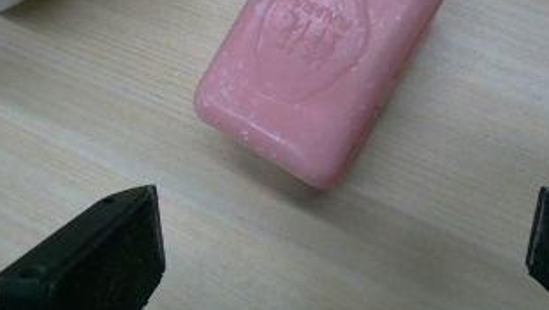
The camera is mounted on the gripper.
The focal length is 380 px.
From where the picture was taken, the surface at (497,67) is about 13.1 cm away.
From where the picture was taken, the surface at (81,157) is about 16.6 cm away.
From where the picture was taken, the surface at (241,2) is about 15.7 cm away.
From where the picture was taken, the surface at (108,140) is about 16.4 cm away.
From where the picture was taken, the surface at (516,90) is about 12.9 cm away.
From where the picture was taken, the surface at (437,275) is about 12.8 cm away.
